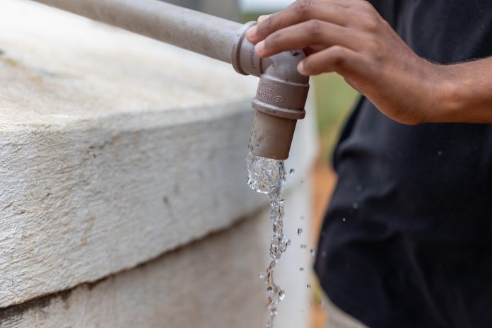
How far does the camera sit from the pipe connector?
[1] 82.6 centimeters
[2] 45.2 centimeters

[1]

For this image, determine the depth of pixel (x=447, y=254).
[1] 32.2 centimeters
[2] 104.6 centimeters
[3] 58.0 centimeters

[2]

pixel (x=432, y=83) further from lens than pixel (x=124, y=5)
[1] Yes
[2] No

[2]

